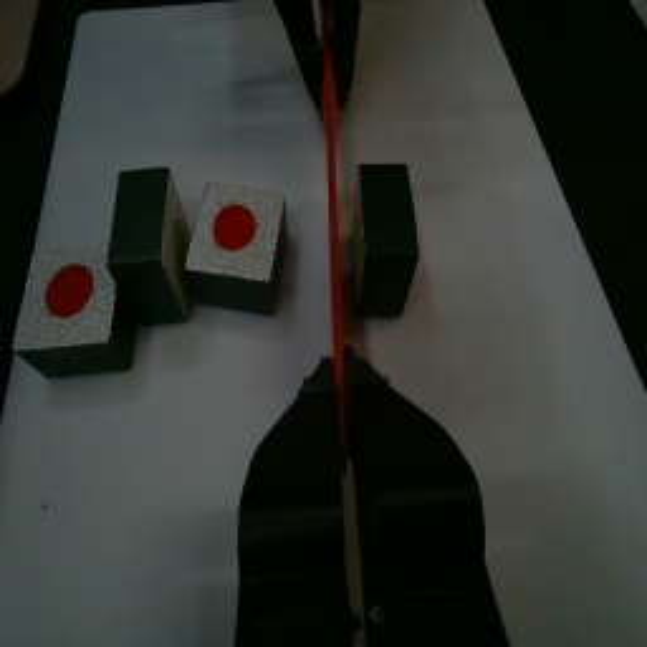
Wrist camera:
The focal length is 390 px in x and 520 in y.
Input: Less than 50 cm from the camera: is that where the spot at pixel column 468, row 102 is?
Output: Yes.
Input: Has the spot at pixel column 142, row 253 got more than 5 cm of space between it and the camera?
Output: Yes.
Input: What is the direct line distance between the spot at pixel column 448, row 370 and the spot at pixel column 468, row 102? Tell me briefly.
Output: Roughly 10.8 cm.
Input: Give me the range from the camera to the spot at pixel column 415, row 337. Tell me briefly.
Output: Close to 15.3 cm.
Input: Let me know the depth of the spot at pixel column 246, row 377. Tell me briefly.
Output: About 14.6 cm from the camera.
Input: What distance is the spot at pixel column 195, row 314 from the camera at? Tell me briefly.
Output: Roughly 15.4 cm.
